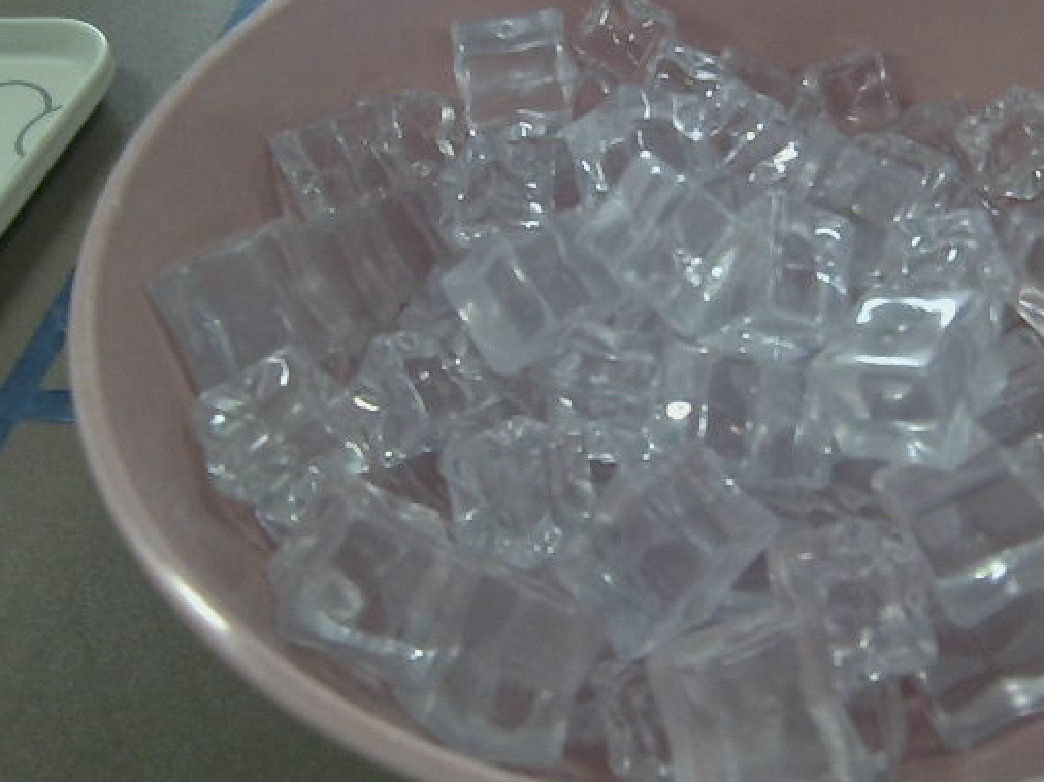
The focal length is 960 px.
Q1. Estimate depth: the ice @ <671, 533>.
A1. 14.8 centimetres

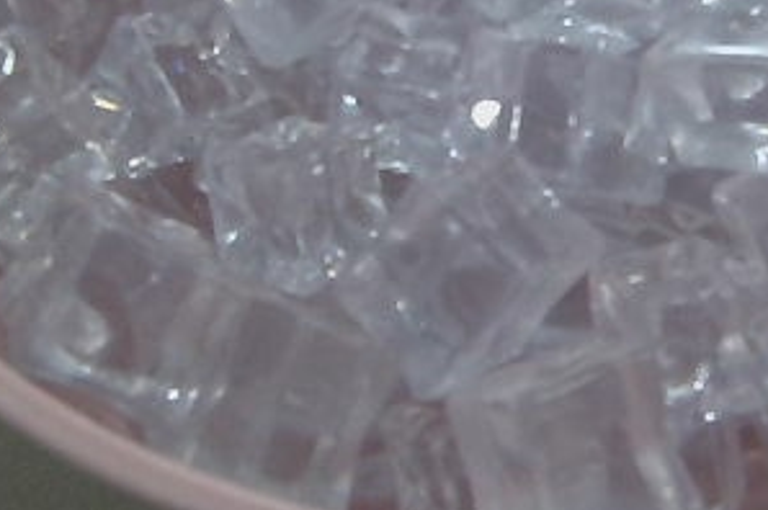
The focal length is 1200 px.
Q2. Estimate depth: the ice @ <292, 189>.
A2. 16.2 centimetres

